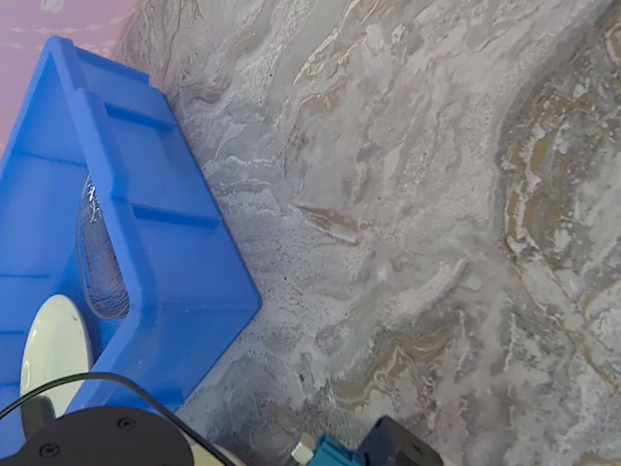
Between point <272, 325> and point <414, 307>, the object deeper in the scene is point <272, 325>.
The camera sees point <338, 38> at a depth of 31.8 cm.
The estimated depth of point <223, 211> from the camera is 38.0 cm.
